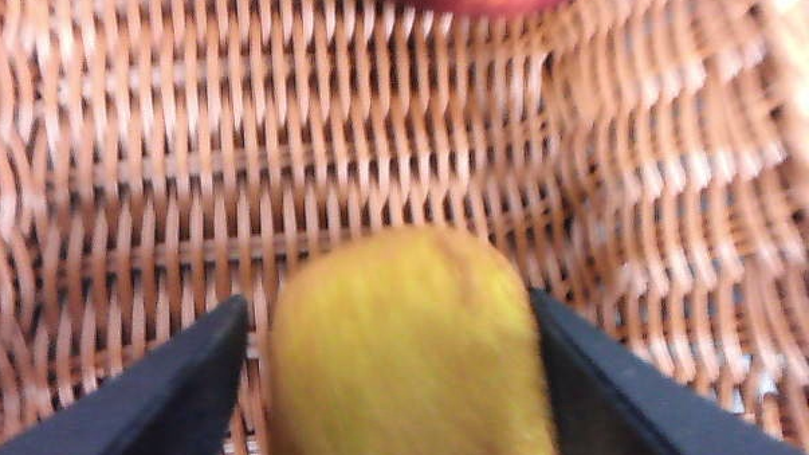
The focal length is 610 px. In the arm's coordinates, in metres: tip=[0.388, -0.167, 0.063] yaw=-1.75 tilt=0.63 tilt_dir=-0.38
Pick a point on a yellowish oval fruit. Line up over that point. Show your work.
Yellowish oval fruit: pixel (408, 371)
Spot straight below the gripper: (394, 309)
Gap right in the image ≈ -0.001 m
Gap up in the image ≈ -0.009 m
Image right, in the arm's axes = (cos(yaw), sin(yaw)) = (cos(-1.75), sin(-1.75)) = (-0.178, -0.984)
Image up, in the arm's axes = (-sin(yaw), cos(yaw)) = (0.984, -0.178)
Move = gap right * image right + gap up * image up = -0.001 * (-0.178, -0.984) + (-0.009) * (0.984, -0.178) = (-0.009, 0.003) m
Target = tip + move = (0.388, -0.167) + (-0.009, 0.003) = (0.379, -0.164) m
Length of the move = sqrt((-0.009)^2 + 0.003^2) = 0.009 m
Already lined up (within 0.02 m)? 0.009 < 0.02, so yes
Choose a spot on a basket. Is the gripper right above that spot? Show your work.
Basket: pixel (193, 105)
Spot straight below the gripper: (394, 309)
Gap right in the image ≈ -0.046 m
Gap up in the image ≈ 0.051 m
Image right, in the arm's axes = (cos(yaw), sin(yaw)) = (cos(-1.75), sin(-1.75)) = (-0.178, -0.984)
Image up, in the arm's axes = (-sin(yaw), cos(yaw)) = (0.984, -0.178)
Move = gap right * image right + gap up * image up = -0.046 * (-0.178, -0.984) + 0.051 * (0.984, -0.178) = (0.058, 0.036) m
Target = tip + move = (0.388, -0.167) + (0.058, 0.036) = (0.446, -0.131) m
Length of the move = sqrt(0.058^2 + 0.036^2) = 0.068 m
Lined up (within 0.02 m)? 0.068 >= 0.02, so no
